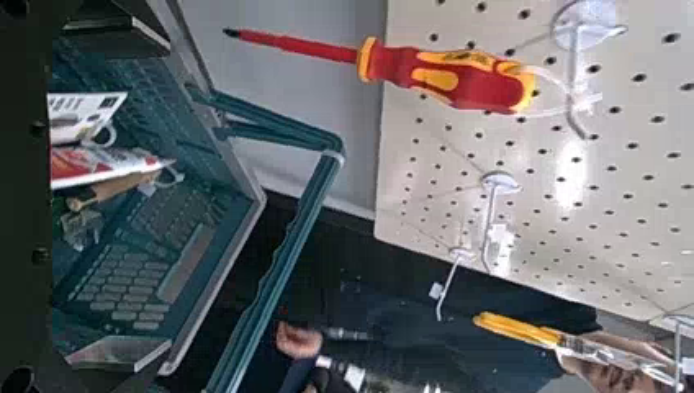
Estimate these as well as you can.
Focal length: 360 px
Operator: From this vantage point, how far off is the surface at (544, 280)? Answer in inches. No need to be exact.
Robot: 20 in or so.
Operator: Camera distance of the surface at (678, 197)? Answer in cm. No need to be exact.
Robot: Estimated at 31 cm.
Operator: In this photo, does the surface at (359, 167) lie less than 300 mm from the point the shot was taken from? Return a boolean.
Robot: False
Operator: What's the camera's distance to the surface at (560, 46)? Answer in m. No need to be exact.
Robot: It's about 0.25 m away.
